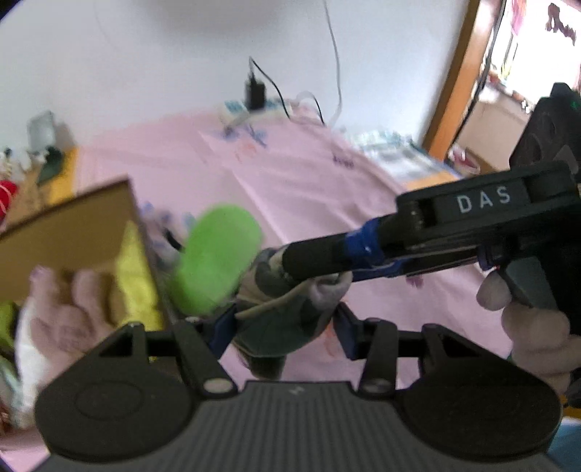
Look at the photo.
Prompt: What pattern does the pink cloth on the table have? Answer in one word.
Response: Striped

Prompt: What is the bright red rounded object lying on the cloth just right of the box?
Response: The rounded object just right of the box is green, not red.

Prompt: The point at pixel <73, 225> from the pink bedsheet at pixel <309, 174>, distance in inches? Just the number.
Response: 14.8

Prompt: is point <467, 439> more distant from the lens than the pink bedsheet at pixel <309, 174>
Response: no

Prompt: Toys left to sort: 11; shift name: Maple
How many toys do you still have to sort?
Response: I still have 11 toys to sort.

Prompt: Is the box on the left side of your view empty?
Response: No, it isn't.

